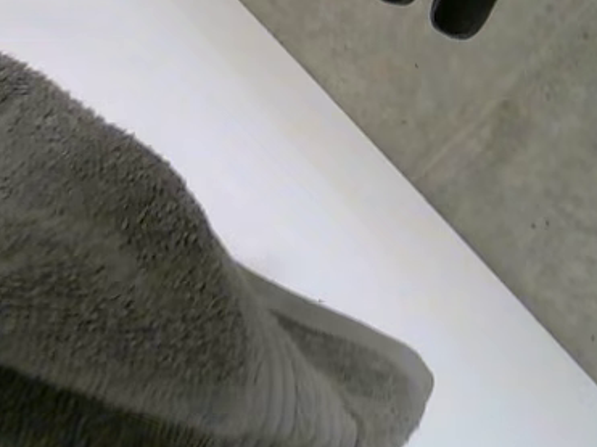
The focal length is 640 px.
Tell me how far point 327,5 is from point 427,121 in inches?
7.11

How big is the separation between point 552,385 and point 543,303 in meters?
0.099

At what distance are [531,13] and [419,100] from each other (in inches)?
5.07

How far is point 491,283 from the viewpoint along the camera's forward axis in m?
0.601

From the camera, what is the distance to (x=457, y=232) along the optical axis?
64.4 centimetres

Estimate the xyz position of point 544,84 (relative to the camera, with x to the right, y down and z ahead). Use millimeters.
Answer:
(220, -127, 595)

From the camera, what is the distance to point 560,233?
59.6 cm

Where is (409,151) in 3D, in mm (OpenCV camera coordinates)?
(112, -75, 668)

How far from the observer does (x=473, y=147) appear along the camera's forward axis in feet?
2.075

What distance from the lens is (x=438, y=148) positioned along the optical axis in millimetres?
652

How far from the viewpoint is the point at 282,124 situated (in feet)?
1.833

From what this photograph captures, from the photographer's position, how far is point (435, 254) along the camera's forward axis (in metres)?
0.564

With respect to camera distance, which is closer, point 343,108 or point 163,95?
point 163,95

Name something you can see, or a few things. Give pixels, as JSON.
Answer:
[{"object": "towel", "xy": [57, 333]}]

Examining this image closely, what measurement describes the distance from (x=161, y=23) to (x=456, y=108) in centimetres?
29.7

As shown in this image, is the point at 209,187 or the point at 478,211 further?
the point at 478,211

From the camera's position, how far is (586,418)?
519 mm
